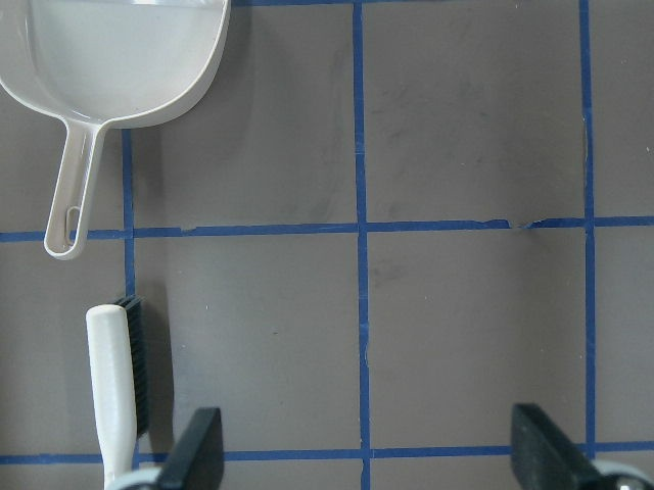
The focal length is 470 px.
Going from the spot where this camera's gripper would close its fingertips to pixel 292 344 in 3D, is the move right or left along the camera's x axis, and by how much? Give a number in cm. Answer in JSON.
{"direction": "left", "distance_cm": 5.3}

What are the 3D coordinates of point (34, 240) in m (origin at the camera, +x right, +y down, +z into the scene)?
(-0.314, -0.001, 0.494)

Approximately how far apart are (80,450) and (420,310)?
1.281ft

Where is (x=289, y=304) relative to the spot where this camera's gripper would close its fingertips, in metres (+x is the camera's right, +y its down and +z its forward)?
(-0.056, 0.006, 0.336)

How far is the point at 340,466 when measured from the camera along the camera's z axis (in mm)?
499

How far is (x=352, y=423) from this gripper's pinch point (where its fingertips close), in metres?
0.363

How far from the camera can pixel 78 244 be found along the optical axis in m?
0.417

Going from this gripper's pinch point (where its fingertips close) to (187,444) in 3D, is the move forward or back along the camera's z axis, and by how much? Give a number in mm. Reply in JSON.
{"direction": "back", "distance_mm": 39}

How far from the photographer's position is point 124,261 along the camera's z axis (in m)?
0.495

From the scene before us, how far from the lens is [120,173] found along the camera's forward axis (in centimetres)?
49.3

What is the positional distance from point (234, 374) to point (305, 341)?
82 mm

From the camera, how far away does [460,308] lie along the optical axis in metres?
0.495

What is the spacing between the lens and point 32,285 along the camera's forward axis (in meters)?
0.495

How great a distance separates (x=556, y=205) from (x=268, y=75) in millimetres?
329

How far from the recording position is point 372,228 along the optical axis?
49.3cm

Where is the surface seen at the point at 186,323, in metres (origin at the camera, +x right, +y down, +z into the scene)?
(-0.154, 0.086, 0.496)

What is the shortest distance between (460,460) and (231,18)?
20.60 inches

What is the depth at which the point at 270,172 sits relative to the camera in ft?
1.615

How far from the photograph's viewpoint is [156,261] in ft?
1.623

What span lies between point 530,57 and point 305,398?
1.400 ft

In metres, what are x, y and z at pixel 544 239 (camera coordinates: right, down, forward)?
(0.220, -0.002, 0.492)

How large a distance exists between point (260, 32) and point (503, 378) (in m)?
0.442
